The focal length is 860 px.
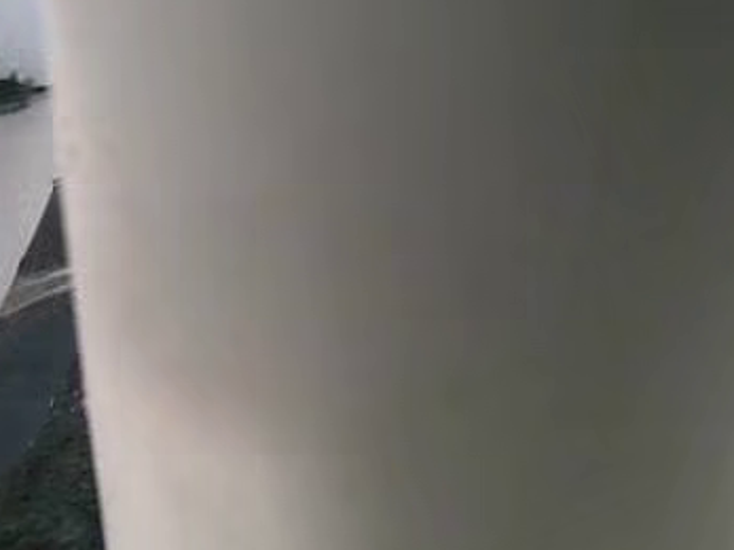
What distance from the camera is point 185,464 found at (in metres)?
0.060

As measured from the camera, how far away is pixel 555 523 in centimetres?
5.8

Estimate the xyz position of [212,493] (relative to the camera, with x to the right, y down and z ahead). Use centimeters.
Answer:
(-1.1, 1.5, 5.9)

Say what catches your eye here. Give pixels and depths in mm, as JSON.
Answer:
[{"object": "leg", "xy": [424, 204], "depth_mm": 52}]

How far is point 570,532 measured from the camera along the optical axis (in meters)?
0.059

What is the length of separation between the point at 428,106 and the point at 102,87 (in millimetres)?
21

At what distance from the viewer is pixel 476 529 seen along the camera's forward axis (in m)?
0.058

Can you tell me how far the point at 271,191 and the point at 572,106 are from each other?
18 mm

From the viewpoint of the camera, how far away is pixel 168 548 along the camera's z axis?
0.206 feet

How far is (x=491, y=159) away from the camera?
0.051m

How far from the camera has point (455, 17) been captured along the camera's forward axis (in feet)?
0.161

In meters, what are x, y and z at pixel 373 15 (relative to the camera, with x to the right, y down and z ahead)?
(0.000, -0.015, 0.049)

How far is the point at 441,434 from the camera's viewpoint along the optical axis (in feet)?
0.184

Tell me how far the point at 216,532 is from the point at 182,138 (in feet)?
0.092
